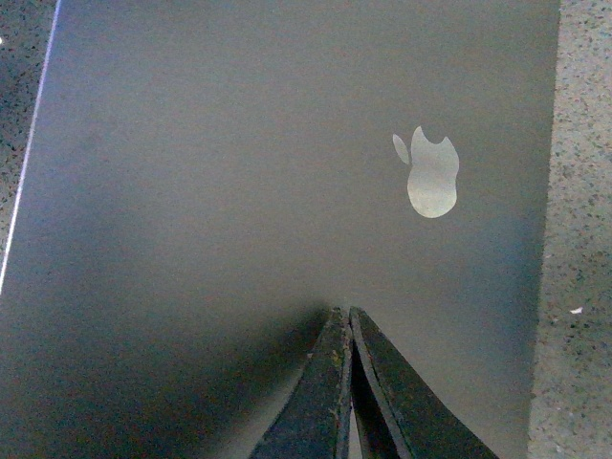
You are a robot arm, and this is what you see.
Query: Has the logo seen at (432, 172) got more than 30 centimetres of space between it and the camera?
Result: no
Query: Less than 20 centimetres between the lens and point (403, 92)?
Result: yes
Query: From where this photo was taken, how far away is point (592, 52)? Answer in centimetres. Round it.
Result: Maybe 22 centimetres.
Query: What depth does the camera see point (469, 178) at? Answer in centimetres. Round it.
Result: 16 centimetres or so.
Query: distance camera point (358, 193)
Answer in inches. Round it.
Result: About 4 inches.
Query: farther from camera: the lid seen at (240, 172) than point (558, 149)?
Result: no
